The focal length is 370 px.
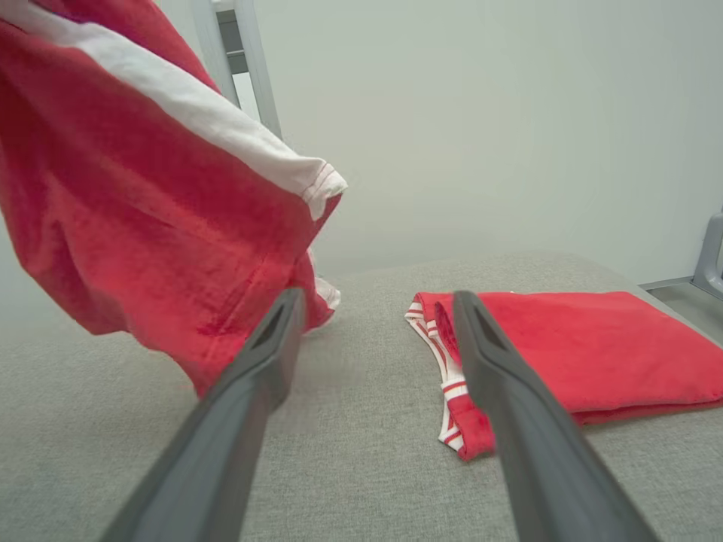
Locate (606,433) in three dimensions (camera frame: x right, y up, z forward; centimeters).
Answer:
(16.2, -10.7, 24.0)

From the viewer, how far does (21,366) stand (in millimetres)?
397

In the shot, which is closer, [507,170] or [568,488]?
[568,488]

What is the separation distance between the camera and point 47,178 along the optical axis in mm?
188

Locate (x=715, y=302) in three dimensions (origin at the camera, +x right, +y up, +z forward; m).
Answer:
(0.952, -0.086, 0.961)

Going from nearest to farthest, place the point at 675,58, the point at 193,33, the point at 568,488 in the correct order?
the point at 568,488
the point at 193,33
the point at 675,58

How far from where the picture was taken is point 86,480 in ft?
0.835

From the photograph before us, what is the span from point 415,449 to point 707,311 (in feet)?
3.635

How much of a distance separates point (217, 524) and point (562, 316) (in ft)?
0.971

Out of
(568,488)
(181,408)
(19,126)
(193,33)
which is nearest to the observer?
(568,488)

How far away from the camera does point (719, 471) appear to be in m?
0.209

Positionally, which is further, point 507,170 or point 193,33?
point 507,170

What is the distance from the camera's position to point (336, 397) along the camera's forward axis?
294 millimetres

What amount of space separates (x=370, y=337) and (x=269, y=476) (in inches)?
5.98

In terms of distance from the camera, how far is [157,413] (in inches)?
11.91

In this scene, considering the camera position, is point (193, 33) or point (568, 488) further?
point (193, 33)

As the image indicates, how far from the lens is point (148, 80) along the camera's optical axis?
0.537 ft

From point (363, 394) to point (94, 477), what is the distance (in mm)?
200

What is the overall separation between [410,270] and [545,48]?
513 millimetres

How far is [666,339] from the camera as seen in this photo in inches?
10.91

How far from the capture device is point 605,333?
273 mm

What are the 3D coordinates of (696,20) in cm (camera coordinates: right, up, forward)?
(62.9, 47.2, 65.3)

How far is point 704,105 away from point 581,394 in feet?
2.827
